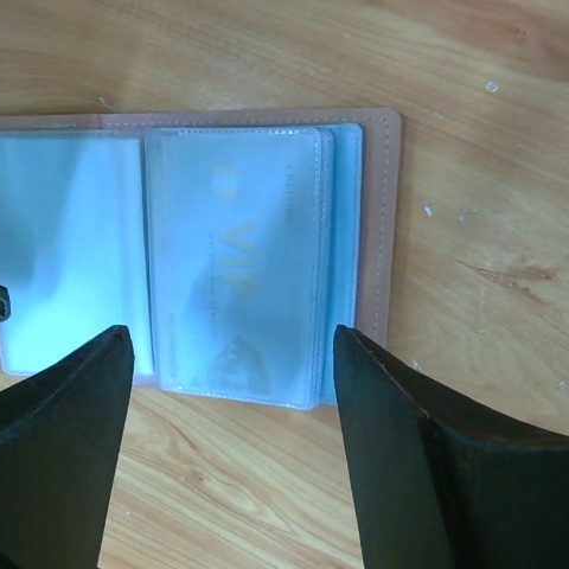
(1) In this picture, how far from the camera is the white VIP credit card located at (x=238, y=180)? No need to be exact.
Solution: Around 0.17 m.
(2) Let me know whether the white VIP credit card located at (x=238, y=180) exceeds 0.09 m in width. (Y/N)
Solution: N
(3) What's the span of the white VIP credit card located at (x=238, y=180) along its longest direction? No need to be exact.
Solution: Around 0.09 m long.
